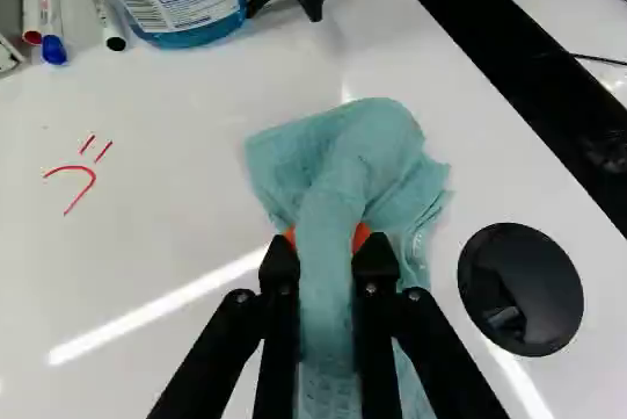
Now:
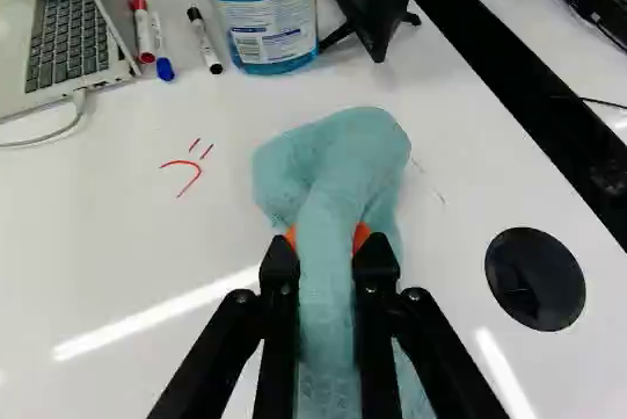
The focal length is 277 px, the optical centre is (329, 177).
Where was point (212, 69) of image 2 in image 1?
[111, 44]
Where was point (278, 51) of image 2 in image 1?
[187, 14]
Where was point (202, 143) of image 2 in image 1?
[97, 141]
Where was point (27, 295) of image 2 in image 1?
out of view
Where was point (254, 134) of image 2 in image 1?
[165, 124]
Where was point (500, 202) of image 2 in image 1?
[476, 192]
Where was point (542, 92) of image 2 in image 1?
[526, 50]
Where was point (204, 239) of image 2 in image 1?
[98, 268]
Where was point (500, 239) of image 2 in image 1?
[477, 239]
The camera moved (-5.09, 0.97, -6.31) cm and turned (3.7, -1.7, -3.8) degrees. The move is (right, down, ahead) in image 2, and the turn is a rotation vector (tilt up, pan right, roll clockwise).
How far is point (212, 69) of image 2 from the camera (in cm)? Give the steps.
Match in image 1: (111, 44)
Lens distortion: small
With the camera's turn undone = (111, 44) rotated by (-3.7, 1.7, 3.8) degrees = (138, 55)
Parallax in x = 138 - 212 = -74 px
Pixels from centre = 138 - 329 = -191 px
Depth = (focal length · move right - pixels from centre · move ahead) / parallax = (277 · (-5.09) - (-191) · (-6.31)) / (-74) = (-1409.93 - 1205.21) / (-74) = -2615.14 / (-74) = 35.3 cm
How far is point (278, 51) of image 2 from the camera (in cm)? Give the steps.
Match in image 1: (187, 14)
Lens distortion: small
With the camera's turn undone = (187, 14) rotated by (-3.7, 1.7, 3.8) degrees = (212, 31)
Parallax in x = 212 - 278 = -66 px
Pixels from centre = 212 - 329 = -117 px
Depth = (focal length · move right - pixels from centre · move ahead) / parallax = (277 · (-5.09) - (-117) · (-6.31)) / (-66) = (-1409.93 - 738.27) / (-66) = -2148.2 / (-66) = 32.5 cm
